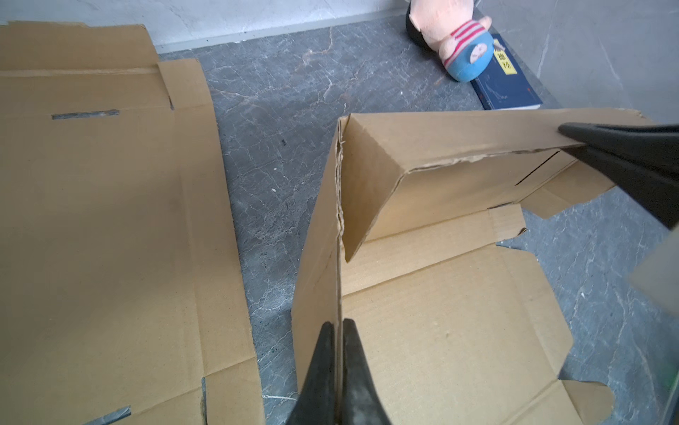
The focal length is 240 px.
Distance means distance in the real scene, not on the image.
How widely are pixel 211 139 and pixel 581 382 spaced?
52.5 centimetres

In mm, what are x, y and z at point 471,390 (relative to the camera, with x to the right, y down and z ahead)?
(142, 189, 255)

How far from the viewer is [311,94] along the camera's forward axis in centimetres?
34.8

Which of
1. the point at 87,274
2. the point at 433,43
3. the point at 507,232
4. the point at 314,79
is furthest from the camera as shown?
the point at 433,43

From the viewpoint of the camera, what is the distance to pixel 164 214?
0.243m

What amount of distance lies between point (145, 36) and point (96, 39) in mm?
44

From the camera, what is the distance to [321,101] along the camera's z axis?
13.70 inches

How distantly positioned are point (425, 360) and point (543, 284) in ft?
0.706

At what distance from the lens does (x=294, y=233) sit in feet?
0.890

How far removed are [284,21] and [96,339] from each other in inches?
17.81

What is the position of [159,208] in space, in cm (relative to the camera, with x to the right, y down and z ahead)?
(-18.4, 0.6, 24.4)

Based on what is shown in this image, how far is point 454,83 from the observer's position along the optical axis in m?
0.446

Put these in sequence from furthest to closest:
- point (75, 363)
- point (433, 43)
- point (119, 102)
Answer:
point (433, 43), point (119, 102), point (75, 363)

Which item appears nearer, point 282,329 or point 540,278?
point 282,329

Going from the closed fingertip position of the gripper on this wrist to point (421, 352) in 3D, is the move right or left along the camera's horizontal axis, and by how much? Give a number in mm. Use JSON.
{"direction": "right", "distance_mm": 89}

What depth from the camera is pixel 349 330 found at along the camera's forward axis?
0.289 feet

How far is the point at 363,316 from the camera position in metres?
0.247

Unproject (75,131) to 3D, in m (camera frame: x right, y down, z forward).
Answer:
(-0.275, -0.068, 0.248)

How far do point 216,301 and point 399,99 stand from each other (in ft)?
1.205

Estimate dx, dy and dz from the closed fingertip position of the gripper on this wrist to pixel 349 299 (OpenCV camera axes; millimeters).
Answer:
(11, 43, 153)

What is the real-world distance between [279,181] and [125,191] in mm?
153

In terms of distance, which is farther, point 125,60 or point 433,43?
point 433,43

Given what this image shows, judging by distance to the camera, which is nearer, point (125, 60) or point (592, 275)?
point (125, 60)

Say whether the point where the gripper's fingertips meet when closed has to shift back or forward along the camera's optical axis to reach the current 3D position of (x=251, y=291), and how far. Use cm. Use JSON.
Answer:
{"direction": "forward", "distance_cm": 14.7}

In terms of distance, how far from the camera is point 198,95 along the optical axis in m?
0.288

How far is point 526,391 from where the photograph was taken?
271mm

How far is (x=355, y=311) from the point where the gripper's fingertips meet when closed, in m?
0.162
